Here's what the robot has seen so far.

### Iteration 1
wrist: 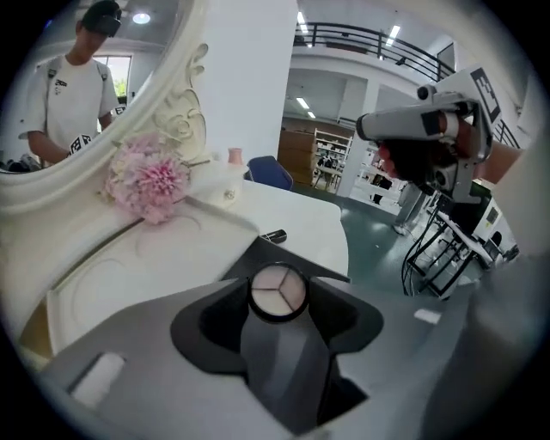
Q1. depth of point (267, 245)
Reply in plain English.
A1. 15.9cm or so.

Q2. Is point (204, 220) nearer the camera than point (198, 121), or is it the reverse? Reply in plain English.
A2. That's point (204, 220).

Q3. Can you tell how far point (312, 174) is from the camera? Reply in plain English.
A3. 280.3cm or so.

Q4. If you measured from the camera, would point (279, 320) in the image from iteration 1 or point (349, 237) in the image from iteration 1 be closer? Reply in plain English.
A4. Point (279, 320) in the image from iteration 1, it seems.


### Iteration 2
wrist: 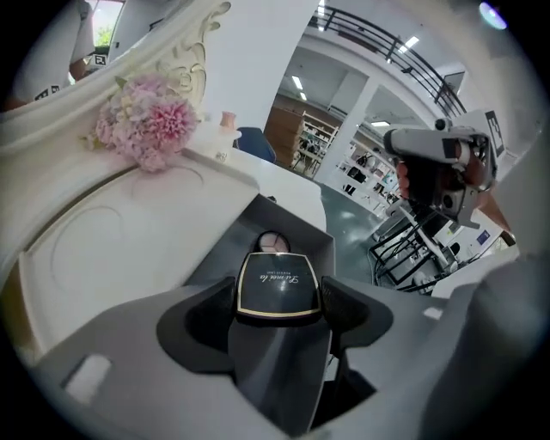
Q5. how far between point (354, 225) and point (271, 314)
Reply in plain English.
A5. Looks like 255.3cm.

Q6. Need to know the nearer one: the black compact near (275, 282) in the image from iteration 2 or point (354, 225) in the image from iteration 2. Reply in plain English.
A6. the black compact near (275, 282) in the image from iteration 2


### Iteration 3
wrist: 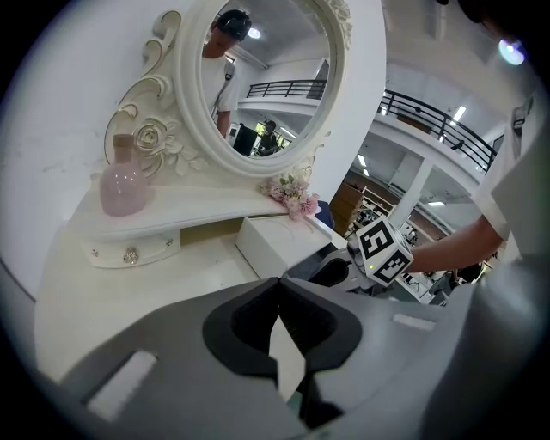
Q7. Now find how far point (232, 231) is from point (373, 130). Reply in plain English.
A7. Approximately 356.1cm.

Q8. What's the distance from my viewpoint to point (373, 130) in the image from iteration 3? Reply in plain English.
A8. About 219.5cm from the camera.

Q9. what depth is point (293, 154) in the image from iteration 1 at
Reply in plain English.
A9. It's about 268.3cm away.

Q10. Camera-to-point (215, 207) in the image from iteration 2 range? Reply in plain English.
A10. About 12.2cm from the camera.

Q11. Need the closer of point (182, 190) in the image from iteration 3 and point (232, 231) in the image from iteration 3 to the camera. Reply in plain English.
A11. Point (182, 190) in the image from iteration 3 is the nearer one.

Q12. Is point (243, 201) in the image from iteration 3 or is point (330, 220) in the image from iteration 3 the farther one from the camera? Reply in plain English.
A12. I'd go with point (330, 220) in the image from iteration 3.

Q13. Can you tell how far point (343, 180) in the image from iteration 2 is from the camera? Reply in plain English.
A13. The camera is 318.6cm from point (343, 180) in the image from iteration 2.

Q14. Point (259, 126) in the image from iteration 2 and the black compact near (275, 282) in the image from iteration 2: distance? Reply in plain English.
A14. Looks like 93.9cm.

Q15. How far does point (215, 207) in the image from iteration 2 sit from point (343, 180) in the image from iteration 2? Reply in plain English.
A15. It comes to 370.5cm.

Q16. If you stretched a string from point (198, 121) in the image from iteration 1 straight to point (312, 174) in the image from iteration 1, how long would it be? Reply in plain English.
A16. roughly 283.3cm

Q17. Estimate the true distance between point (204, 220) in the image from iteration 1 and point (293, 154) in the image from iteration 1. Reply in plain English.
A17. 291.9cm or so.

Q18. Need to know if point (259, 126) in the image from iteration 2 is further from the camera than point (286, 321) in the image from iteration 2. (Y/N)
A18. Y

